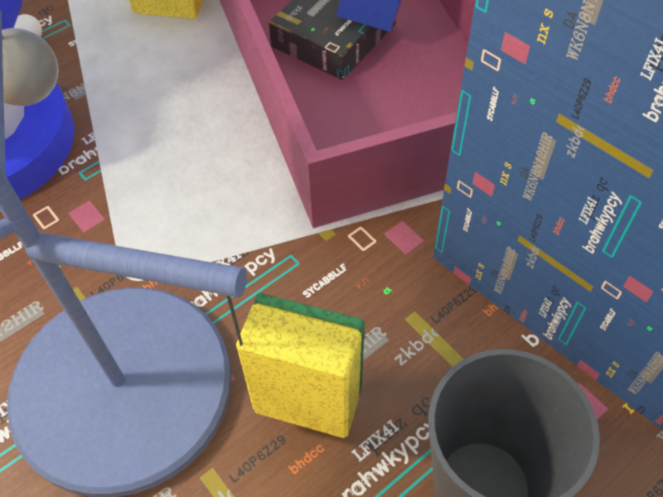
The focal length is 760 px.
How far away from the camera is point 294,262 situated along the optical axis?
0.555 metres

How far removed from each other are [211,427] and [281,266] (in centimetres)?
13.2

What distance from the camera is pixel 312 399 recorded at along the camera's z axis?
41.8 centimetres

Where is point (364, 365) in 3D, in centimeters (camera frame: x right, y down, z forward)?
(2.2, 7.8, 50.9)

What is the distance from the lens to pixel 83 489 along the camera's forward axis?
1.492ft

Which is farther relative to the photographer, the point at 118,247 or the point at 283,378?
the point at 283,378

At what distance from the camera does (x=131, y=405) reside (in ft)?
1.581

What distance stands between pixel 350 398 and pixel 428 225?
0.192 m

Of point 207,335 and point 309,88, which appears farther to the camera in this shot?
point 309,88

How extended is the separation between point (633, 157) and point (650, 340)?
0.420 feet

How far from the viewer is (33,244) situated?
1.162 feet

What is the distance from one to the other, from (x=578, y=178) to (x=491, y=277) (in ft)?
0.443

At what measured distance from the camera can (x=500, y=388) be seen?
16.68 inches

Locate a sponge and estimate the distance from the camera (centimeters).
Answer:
(302, 364), 38.3 centimeters

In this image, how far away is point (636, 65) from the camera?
32.2cm

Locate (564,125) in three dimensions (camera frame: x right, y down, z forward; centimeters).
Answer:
(11.4, -6.0, 37.5)

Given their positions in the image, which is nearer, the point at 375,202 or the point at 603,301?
the point at 603,301

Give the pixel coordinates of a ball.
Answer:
(26, 67)

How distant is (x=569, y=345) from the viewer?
19.53 inches
